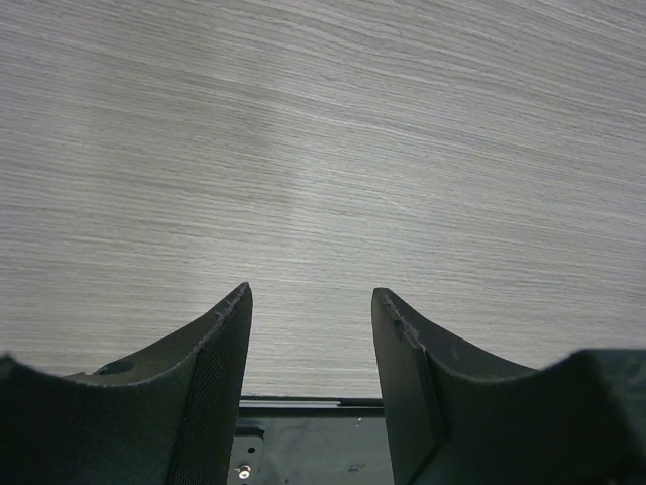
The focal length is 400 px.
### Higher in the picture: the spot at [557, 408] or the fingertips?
The fingertips.

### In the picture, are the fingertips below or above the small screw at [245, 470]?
Above.

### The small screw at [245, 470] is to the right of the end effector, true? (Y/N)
N.

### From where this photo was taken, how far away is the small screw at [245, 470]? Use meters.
0.337 metres.

